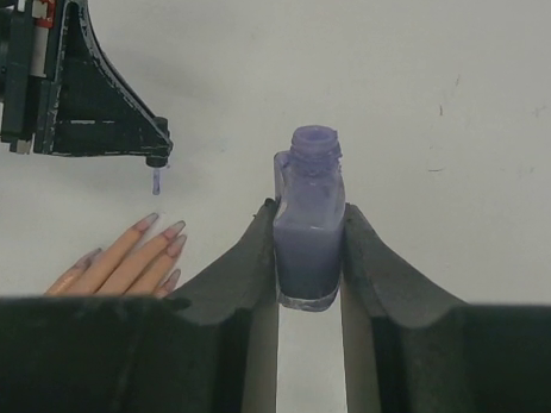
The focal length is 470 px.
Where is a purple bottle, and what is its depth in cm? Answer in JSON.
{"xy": [308, 223], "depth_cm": 10.9}
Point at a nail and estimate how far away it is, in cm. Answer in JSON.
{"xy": [174, 250], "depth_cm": 40.7}
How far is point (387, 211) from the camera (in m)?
0.430
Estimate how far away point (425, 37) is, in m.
0.516
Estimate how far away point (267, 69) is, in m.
0.495
